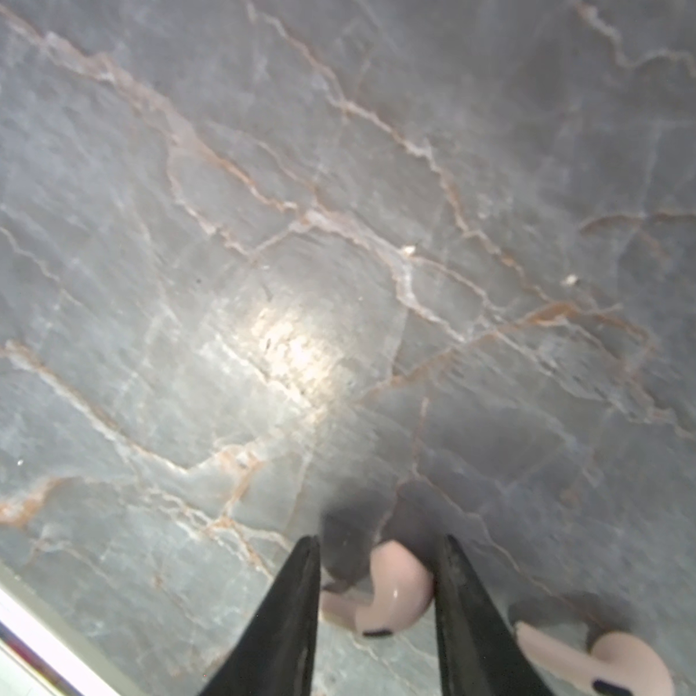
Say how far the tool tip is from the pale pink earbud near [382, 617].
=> About 0.011 meters.
